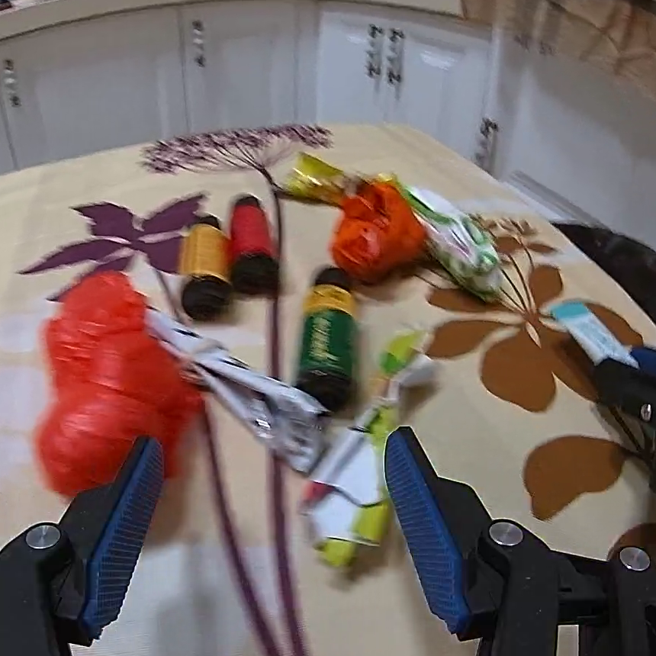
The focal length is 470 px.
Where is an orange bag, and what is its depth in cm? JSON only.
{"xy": [378, 236], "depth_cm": 20.8}
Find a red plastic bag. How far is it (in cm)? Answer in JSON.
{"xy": [120, 387], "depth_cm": 13.1}
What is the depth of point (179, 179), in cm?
32.8
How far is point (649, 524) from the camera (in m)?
0.121
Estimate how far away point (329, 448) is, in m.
0.159
